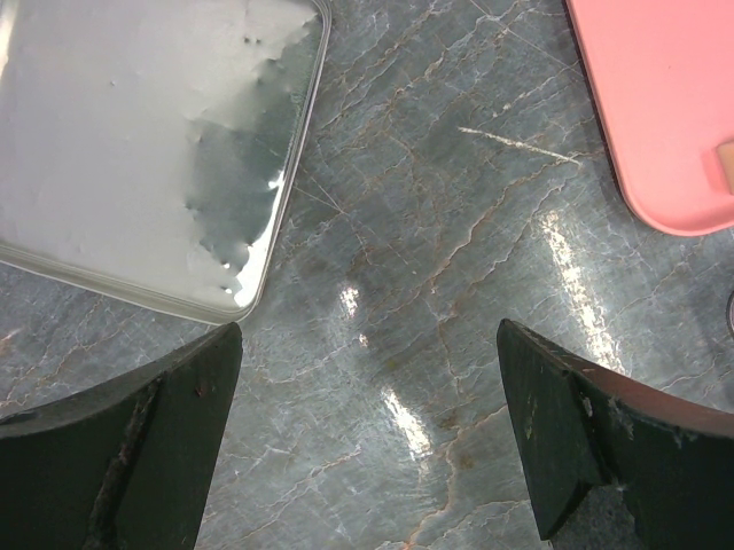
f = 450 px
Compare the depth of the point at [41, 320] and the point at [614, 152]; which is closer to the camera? The point at [614, 152]
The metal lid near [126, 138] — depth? 24.3 cm
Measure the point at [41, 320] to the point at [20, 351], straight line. 2.4 cm
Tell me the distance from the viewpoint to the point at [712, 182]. 22.9 cm
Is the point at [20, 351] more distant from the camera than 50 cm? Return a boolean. False
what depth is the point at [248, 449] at 26.2 cm
